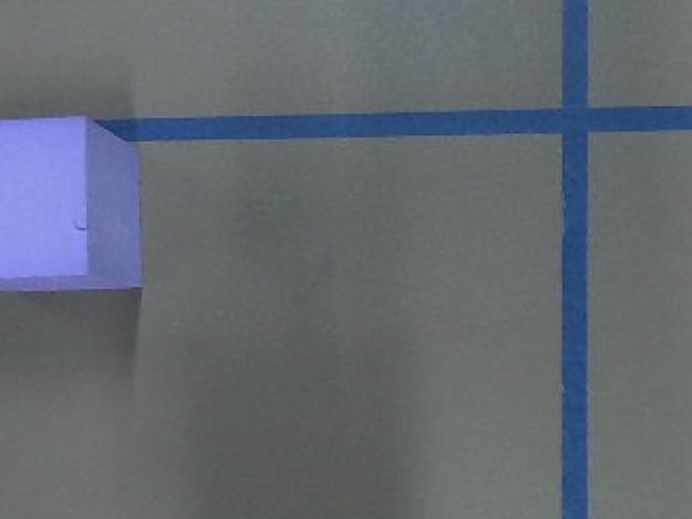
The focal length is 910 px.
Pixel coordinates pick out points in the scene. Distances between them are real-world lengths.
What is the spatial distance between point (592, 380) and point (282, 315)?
0.429 feet

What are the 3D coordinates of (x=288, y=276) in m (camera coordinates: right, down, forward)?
(-0.025, 0.007, 0.386)

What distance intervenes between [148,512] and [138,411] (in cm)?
4.3

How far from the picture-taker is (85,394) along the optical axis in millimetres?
390

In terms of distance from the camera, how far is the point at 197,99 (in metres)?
0.398

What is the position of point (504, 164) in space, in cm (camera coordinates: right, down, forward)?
(6.6, -3.9, 38.1)

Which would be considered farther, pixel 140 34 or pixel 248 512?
pixel 140 34

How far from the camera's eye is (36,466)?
38.9cm

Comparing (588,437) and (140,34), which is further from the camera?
(140,34)

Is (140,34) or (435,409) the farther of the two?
(140,34)

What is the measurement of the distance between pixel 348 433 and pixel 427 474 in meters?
0.037

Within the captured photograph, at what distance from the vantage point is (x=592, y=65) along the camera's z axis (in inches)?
15.03

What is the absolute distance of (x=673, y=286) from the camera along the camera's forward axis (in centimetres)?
37.0

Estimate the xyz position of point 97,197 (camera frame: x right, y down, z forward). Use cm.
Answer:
(-9.5, -2.4, 34.6)

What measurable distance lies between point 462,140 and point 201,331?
0.137 metres

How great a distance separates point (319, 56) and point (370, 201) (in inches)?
2.64

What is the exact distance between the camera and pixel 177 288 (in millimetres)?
391

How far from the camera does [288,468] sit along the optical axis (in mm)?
378

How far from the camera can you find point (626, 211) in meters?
0.375

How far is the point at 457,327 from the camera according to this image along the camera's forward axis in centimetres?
37.7
